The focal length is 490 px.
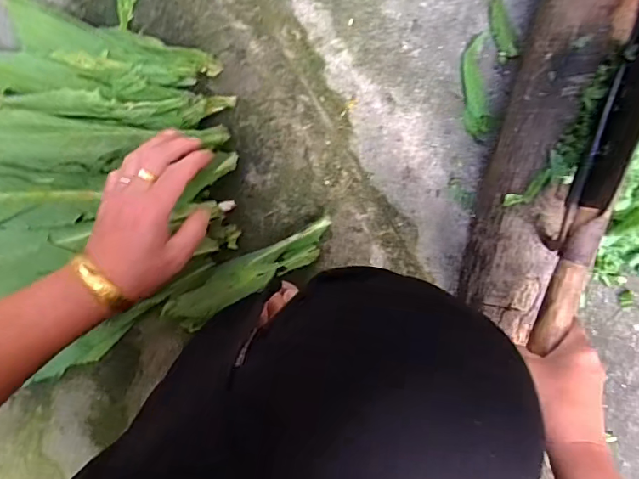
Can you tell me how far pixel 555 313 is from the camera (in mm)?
453

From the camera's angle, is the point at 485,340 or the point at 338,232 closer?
the point at 485,340

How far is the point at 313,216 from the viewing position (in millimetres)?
587

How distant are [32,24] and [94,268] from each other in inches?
13.15

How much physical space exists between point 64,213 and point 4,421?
32.3cm

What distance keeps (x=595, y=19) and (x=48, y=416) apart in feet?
2.62

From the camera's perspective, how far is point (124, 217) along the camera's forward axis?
1.326 feet

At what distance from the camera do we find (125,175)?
0.43 meters

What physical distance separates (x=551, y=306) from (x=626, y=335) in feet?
0.98

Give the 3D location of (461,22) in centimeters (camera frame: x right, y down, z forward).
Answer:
(18.5, -28.2, 63.0)

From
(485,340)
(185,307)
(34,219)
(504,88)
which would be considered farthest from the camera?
(504,88)

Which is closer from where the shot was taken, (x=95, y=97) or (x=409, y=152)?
(x=95, y=97)

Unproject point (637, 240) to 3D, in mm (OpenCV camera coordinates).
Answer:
(400, 2, 611)

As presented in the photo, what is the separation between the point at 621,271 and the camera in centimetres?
64.6

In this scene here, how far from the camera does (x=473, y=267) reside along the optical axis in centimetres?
61.3

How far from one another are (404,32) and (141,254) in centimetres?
45.2

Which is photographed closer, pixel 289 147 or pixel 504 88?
pixel 289 147

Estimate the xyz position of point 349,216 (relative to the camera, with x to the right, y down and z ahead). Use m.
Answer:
(0.037, -0.027, 0.591)

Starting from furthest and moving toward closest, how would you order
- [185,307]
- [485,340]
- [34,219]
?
[185,307]
[34,219]
[485,340]

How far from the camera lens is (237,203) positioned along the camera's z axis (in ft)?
1.90

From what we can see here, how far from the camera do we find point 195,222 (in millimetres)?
439

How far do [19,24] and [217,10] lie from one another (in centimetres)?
22.3

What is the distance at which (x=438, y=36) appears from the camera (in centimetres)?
63.6
